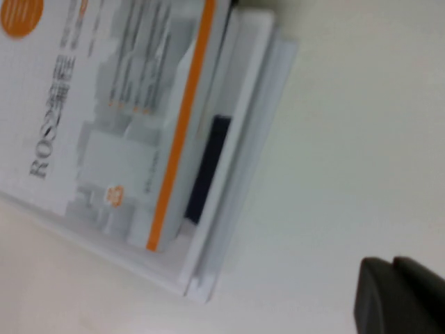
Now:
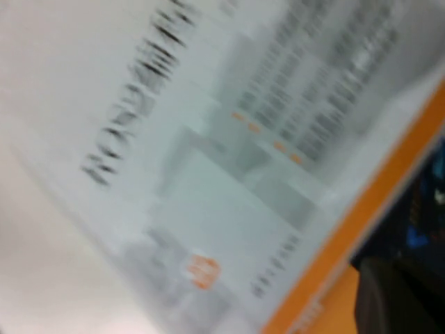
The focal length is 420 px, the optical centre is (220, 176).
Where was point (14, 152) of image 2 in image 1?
out of view
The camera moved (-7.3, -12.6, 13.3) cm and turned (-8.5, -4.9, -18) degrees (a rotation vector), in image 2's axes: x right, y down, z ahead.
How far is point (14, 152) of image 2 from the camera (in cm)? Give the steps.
In image 1: out of view, so can't triangulate
Depth by eye ≈ 32.5 cm
